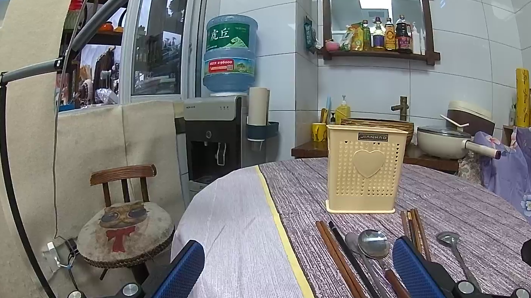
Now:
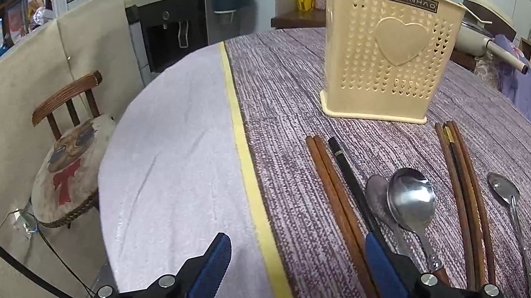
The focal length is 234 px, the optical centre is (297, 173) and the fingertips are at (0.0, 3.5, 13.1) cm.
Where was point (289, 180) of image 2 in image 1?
[306, 239]
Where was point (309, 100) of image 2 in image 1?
[318, 205]
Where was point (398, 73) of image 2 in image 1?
[369, 182]
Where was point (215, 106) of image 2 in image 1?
[259, 206]
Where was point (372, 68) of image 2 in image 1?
[353, 181]
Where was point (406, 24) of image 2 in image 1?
[370, 152]
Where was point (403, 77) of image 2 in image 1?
[373, 184]
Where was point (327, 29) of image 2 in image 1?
[328, 160]
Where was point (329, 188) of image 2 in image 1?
[327, 242]
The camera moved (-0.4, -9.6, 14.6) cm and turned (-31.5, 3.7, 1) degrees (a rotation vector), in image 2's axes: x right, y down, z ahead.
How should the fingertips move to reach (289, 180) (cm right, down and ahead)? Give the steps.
Same point in image 1: (306, 239)
Lens distortion: small
Without the rotation = (306, 239) rotated by (31.5, -3.7, -1) degrees = (290, 107)
Parallax in y = 107 − 180 = -73 px
Pixels from centre = 107 − 173 = -66 px
Depth = (focal length × move down − pixels from centre × move ahead) / parallax = (234 × (-9.6) − (-66) × 14.6) / (-73) = (-2246.4 − (-963.6)) / (-73) = -1282.8 / (-73) = 17.6 cm
Right of the camera = (x − centre x) × depth / focal length = (289 − 297) × 17.6 / 234 = -0.6 cm
Down from the camera = (y − centre y) × depth / focal length = (180 − 173) × 17.6 / 234 = 0.5 cm
Offset = (right, down, depth) − fingertips = (-0.6, 0.5, 17.6) − (0.0, 3.5, 13.1) = (-0.6, -3.0, 4.5) cm
Would closing now pinch that exact spot? no
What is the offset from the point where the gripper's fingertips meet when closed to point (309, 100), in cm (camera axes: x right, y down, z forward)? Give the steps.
Same point in image 1: (318, 205)
Lens distortion: too large to triangulate
Estimated depth ≈ 27.3 cm
Right of the camera ≈ 1.4 cm
Down from the camera ≈ -8.7 cm
Offset = (right, down, depth) − fingertips = (1.4, -8.7, 27.3) − (0.0, 3.5, 13.1) = (1.4, -12.2, 14.2) cm
Would closing now pinch that exact spot? no
